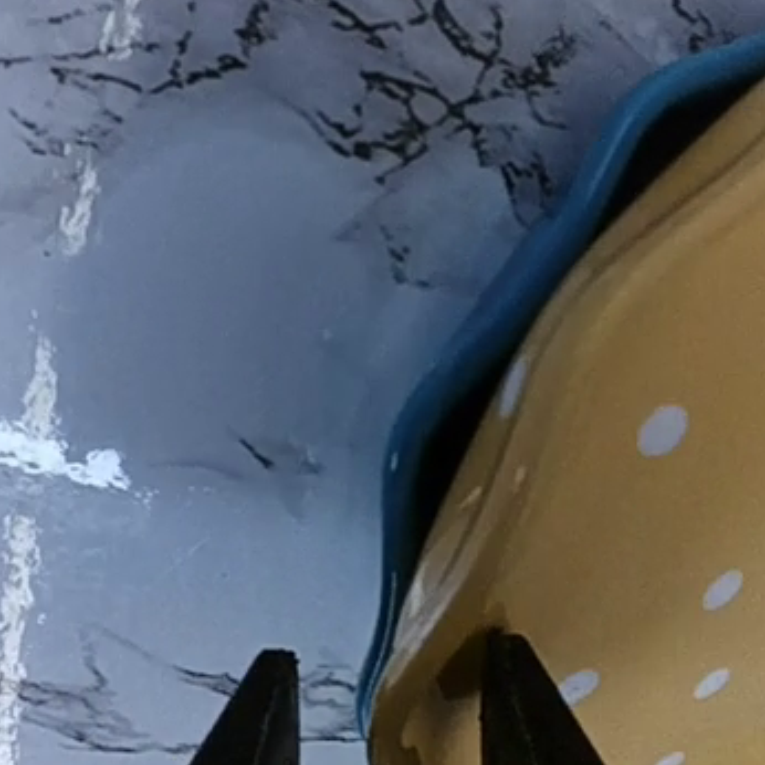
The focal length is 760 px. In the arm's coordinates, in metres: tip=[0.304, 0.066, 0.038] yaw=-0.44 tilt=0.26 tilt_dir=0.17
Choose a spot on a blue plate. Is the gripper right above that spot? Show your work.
Blue plate: pixel (474, 357)
Going straight down, the gripper lands at: (379, 681)
Error right in the image ≈ 0.021 m
Error up in the image ≈ 0.035 m
Image right, in the arm's axes = (cos(yaw), sin(yaw)) = (cos(-0.44), sin(-0.44)) = (0.905, -0.426)
Image up, in the arm's axes = (-sin(yaw), cos(yaw)) = (0.426, 0.905)
Move = error right × image right + error up × image up = 0.021 × (0.905, -0.426) + 0.035 × (0.426, 0.905) = (0.034, 0.023) m
Goal = tip + move = (0.304, 0.066) + (0.034, 0.023) = (0.338, 0.089) m
Distance to move = √(0.034² + 0.023²) = 0.041 m
Lined up (within 0.02 m)? 0.041 ≥ 0.02, so no
